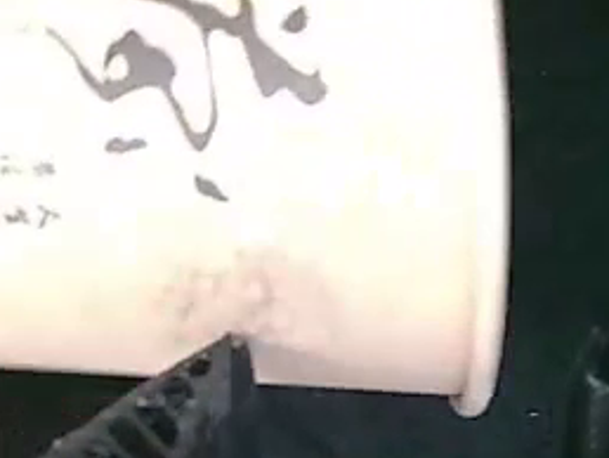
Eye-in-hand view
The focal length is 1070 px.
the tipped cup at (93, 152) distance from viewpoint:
13.2 cm
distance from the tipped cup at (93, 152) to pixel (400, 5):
4.2 cm
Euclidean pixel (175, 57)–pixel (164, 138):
1.0 cm
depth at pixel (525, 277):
19.0 cm
